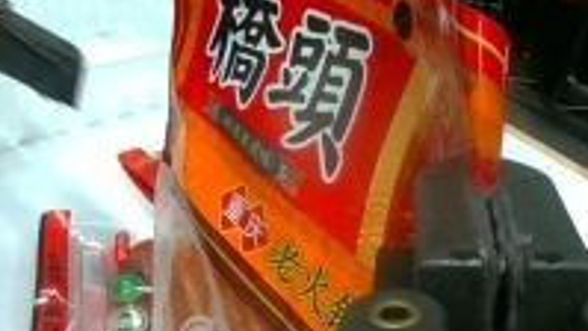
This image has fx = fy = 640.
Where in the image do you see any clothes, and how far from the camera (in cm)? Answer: I can't see the clothes here.
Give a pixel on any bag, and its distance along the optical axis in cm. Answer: x=296, y=84, 13.5 cm
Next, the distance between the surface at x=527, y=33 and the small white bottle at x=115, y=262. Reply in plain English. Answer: I can't tell, because I don't see any small white bottle.
